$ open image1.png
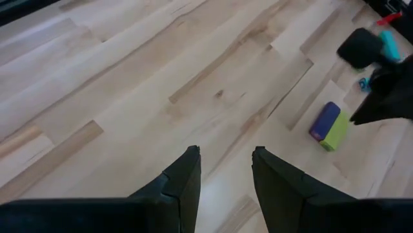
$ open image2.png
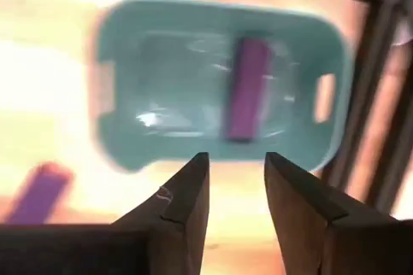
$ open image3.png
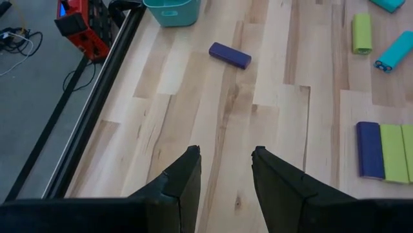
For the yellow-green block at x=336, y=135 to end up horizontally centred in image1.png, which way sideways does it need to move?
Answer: left
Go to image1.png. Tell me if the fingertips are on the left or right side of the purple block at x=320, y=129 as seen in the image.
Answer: left
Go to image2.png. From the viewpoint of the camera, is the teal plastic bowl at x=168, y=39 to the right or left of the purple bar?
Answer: left
